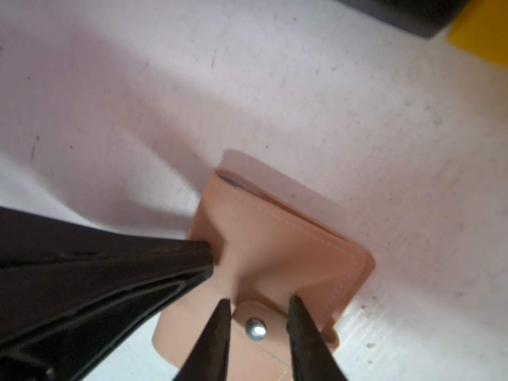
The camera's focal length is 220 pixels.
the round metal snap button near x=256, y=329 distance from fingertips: 10 mm
